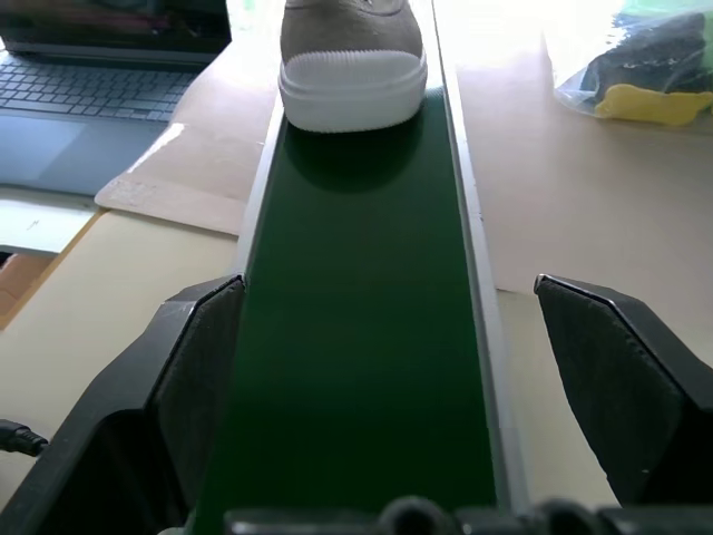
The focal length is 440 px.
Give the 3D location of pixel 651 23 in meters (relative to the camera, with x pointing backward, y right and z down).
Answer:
(-0.303, 0.207, -0.173)

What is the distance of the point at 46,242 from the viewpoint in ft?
1.107

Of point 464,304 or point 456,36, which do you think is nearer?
point 464,304

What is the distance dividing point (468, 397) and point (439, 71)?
0.591 feet

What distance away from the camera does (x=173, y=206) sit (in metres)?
0.254

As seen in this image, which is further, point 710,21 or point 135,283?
point 710,21

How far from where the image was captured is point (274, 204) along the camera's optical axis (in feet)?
0.567

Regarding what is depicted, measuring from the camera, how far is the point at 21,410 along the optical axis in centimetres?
18.3

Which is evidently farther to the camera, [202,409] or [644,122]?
[644,122]

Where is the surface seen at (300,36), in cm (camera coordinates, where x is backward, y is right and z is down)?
(-19.4, -2.5, -10.4)

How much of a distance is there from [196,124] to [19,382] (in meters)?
0.184

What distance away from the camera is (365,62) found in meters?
0.188

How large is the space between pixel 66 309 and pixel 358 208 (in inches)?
6.21

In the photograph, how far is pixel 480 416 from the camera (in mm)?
123

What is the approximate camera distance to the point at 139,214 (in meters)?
0.253

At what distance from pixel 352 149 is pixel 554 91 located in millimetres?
213

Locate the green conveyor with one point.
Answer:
[357,367]

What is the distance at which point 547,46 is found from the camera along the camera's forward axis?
1.164 ft
